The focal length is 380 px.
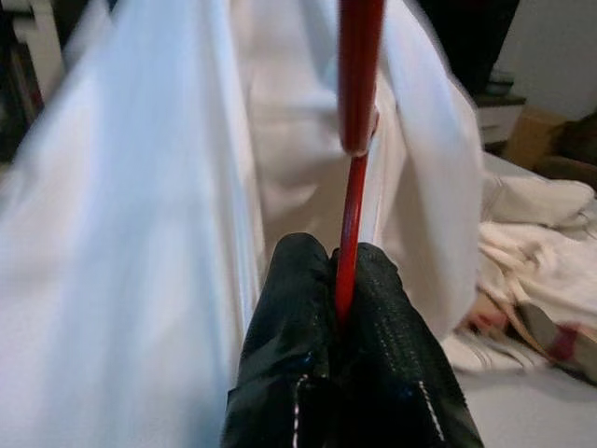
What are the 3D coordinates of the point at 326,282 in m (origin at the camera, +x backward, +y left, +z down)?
(-0.070, -0.005, 0.011)

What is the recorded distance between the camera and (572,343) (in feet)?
1.080

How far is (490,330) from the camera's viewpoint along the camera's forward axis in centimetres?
33.4

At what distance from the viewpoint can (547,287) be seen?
35.6 centimetres

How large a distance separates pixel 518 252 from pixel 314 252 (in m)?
0.407

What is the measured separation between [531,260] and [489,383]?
14.8cm

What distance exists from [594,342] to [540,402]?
0.078m

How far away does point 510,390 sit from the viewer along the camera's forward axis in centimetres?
31.6

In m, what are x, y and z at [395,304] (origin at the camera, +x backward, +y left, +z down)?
(-0.065, -0.017, 0.015)

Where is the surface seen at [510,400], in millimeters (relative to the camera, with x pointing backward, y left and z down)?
(-308, -174, 148)

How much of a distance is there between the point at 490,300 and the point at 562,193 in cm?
30.0

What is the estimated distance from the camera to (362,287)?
0.068m

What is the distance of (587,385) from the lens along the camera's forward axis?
0.333 meters

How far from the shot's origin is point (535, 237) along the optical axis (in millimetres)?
456

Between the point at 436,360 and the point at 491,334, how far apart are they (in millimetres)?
325

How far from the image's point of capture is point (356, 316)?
0.064m

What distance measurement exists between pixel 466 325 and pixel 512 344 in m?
0.045

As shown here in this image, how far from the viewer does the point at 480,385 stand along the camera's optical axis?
31.6cm
